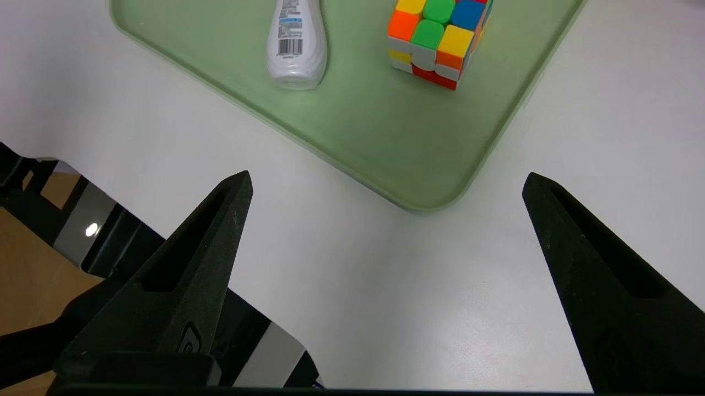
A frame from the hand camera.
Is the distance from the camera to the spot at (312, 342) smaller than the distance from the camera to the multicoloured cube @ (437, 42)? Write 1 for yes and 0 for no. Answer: 0
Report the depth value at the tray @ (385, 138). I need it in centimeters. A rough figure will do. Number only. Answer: 29
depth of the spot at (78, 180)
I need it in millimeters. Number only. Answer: 483
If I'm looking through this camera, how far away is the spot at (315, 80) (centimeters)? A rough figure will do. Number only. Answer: 29
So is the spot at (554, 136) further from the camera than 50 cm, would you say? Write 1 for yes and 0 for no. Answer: 0
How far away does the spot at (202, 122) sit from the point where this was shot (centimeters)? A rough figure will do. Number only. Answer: 33
